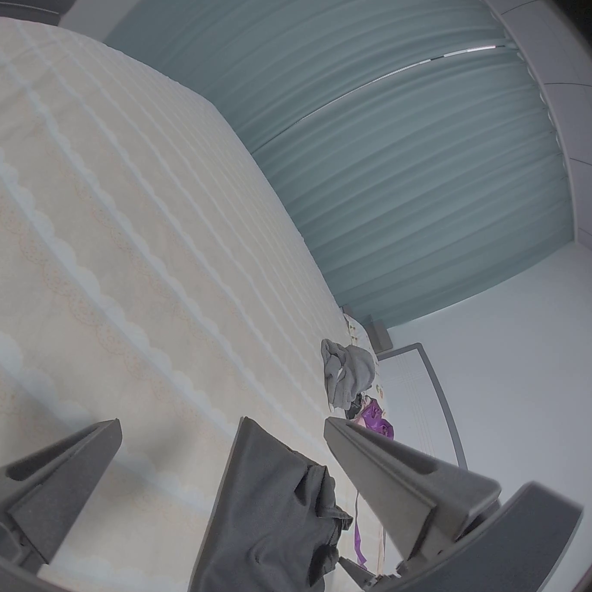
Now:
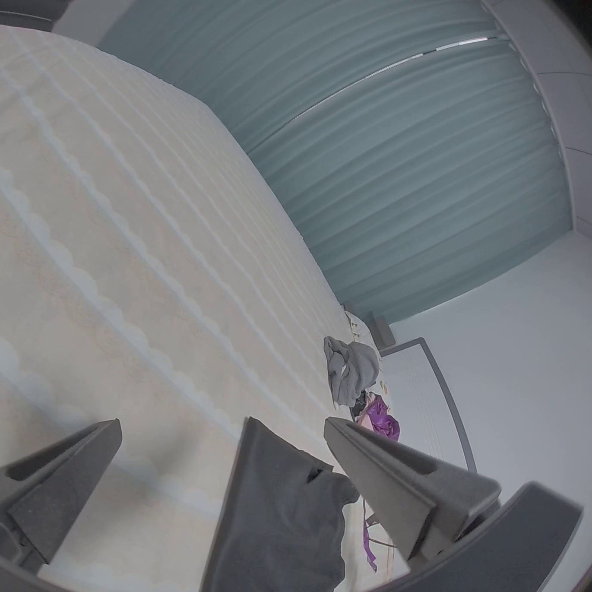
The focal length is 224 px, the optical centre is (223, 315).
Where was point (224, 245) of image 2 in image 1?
[225, 246]
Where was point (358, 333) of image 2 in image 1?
[356, 336]
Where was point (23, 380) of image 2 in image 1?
[26, 376]
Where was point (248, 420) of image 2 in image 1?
[243, 420]
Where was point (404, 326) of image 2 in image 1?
[402, 330]
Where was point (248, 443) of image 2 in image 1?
[242, 443]
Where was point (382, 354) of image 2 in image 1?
[379, 358]
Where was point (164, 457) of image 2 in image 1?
[161, 454]
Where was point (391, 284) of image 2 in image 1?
[390, 289]
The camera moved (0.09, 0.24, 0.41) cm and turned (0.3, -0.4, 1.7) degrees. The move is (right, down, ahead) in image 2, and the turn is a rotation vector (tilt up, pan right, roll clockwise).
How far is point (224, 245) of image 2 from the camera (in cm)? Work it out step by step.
Match in image 1: (225, 246)
Lens distortion: small
Corrected for the turn = (225, 246) rotated by (-0.3, 0.4, -1.7) degrees = (225, 247)
Parallax in y = 247 - 245 = 2 px, too small to triangulate
Estimated depth ≈ 35.0 cm
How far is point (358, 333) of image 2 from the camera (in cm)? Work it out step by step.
Match in image 1: (356, 336)
Lens distortion: too large to triangulate
Estimated depth ≈ 121.2 cm
